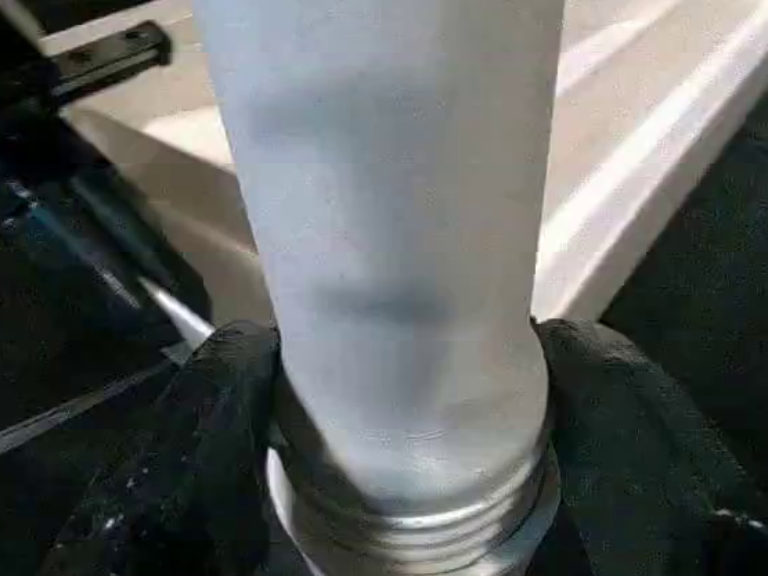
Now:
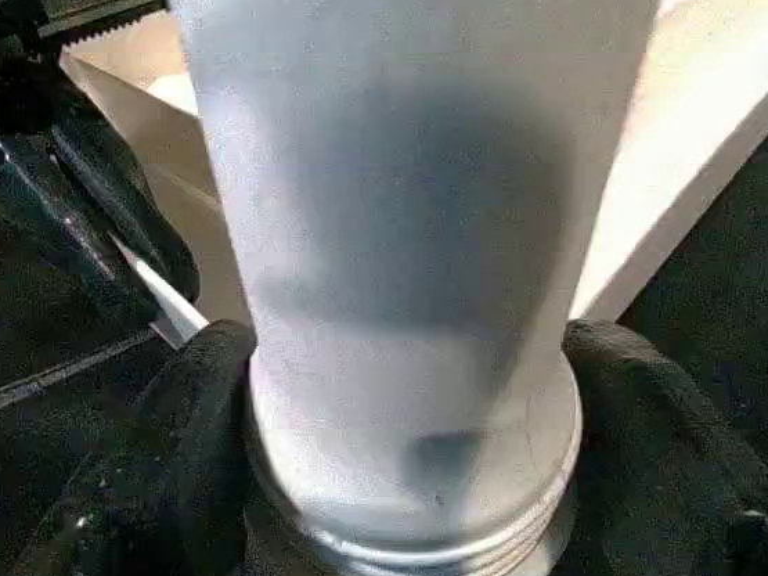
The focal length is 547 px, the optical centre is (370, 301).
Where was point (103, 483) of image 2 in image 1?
on the gripper
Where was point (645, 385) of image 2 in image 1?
on the gripper
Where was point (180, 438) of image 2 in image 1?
on the gripper
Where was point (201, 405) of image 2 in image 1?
on the gripper
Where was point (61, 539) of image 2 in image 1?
on the gripper
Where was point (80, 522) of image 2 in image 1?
on the gripper
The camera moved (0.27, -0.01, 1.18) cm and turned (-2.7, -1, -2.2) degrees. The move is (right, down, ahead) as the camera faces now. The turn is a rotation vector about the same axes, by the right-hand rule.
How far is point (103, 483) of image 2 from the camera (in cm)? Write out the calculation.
Same point in image 1: it moves with the camera, so can't triangulate
Estimated depth ≈ 6.0 cm
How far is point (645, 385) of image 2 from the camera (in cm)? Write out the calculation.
Same point in image 1: it moves with the camera, so can't triangulate
Estimated depth ≈ 7.5 cm
